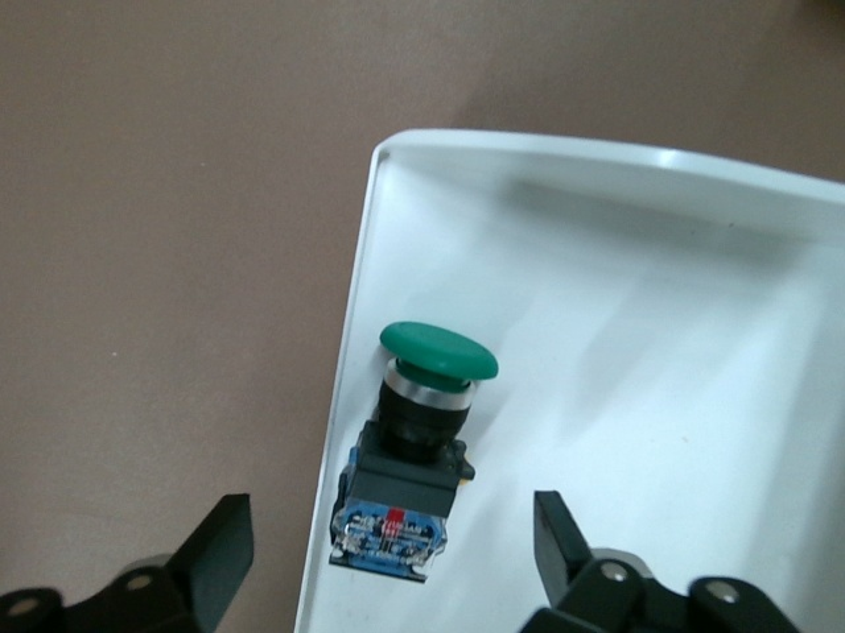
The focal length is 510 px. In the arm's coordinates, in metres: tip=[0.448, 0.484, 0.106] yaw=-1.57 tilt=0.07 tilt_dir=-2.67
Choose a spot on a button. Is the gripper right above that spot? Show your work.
Button: at (405, 447)
Where the gripper would land: (391, 504)
Gap right in the picture ≈ 0.005 m
Gap up in the picture ≈ 0.020 m
Picture right, in the arm's axes = (cos(yaw), sin(yaw)) = (cos(-1.57), sin(-1.57)) = (0.001, -1.000)
Picture up, in the arm's axes = (-sin(yaw), cos(yaw)) = (1.000, 0.001)
Move = gap right · picture right + gap up · picture up = 0.005 · (0.001, -1.000) + 0.020 · (1.000, 0.001) = (0.020, -0.005) m
Target = tip + move = (0.448, 0.484) + (0.020, -0.005) = (0.468, 0.479) m
Distance to move = √(0.020² + (-0.005)²) = 0.021 m
Lined up (within 0.02 m)? 0.021 ≥ 0.02, so no
